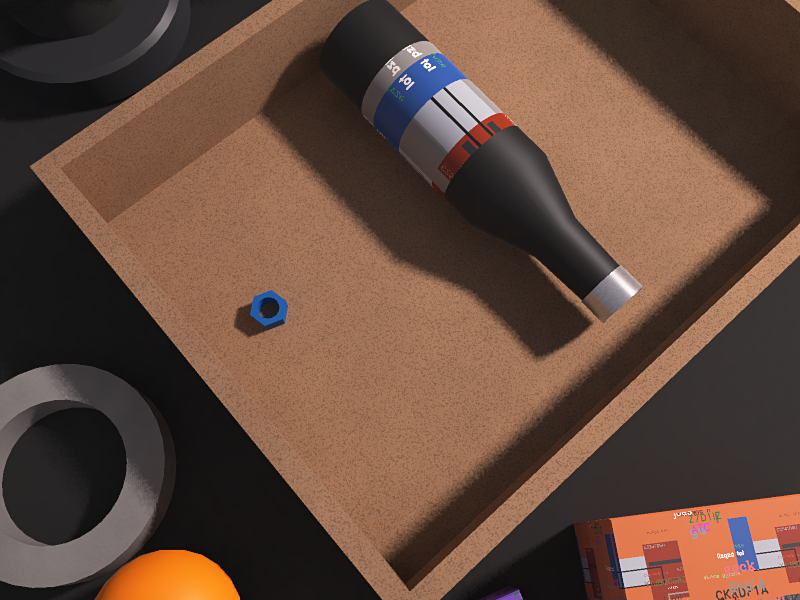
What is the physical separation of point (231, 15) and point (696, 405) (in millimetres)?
393

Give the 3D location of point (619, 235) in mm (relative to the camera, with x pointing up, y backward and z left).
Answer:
(40, -476, -136)

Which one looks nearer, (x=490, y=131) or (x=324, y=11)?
(x=490, y=131)

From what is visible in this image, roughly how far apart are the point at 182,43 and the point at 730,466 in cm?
43.2

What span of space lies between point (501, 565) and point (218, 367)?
188mm

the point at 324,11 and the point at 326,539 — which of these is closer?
the point at 326,539

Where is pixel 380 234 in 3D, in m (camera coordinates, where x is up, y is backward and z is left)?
(0.040, -0.472, 0.012)

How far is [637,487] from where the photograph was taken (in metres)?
0.432

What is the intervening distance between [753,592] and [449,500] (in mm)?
155

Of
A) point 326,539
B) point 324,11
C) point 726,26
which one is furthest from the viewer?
point 726,26

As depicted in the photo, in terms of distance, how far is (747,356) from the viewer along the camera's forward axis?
457mm

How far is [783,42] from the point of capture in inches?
18.31

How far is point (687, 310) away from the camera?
0.462 m

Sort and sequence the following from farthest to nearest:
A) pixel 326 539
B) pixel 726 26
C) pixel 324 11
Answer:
1. pixel 726 26
2. pixel 324 11
3. pixel 326 539

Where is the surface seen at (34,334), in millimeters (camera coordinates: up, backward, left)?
(-20, -451, 216)

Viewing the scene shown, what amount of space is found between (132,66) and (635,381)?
0.352 meters

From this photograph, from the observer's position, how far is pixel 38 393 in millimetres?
417

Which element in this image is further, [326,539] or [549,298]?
[549,298]

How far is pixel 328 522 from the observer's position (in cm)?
35.1

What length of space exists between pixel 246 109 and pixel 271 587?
28.5 centimetres

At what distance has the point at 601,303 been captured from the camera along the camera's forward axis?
1.381 feet

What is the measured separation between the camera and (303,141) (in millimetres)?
491

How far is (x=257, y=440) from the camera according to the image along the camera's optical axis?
0.361 meters
